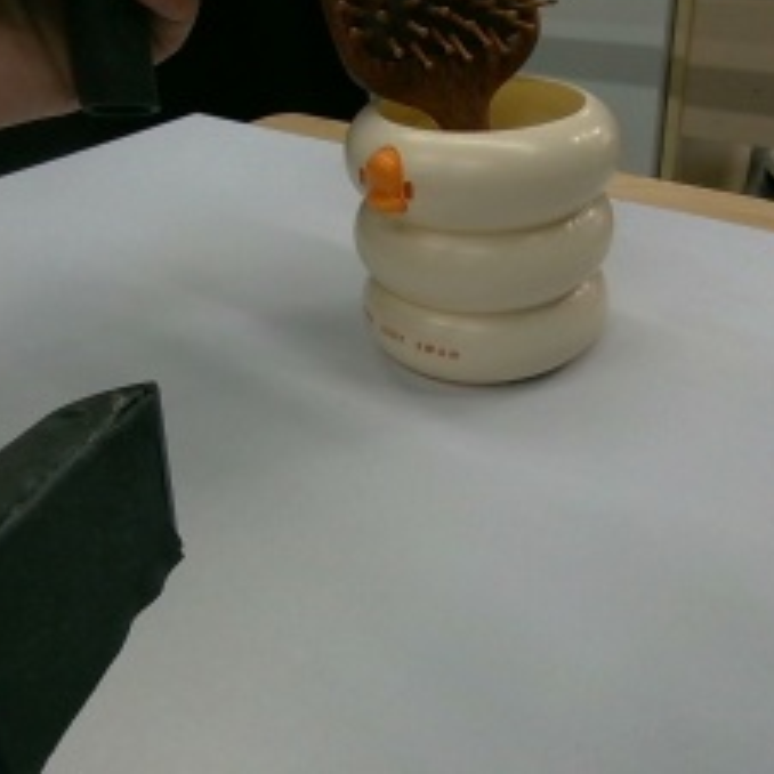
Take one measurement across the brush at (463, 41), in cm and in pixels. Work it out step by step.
Actual size ≈ 7.3 cm
Opposite edges: (337, 41), (535, 41)
Size in pixels = 535 − 337 = 198 px
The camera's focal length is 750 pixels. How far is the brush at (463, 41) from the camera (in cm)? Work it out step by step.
Depth = focal length × actual size / size in pixels = 750 × 7.3 / 198 = 27.7 cm
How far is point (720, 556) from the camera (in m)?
0.22
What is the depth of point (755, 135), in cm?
139.2
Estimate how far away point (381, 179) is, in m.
0.25
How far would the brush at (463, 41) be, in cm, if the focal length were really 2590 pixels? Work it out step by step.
Depth = focal length × actual size / size in pixels = 2590 × 7.3 / 198 = 95.5 cm
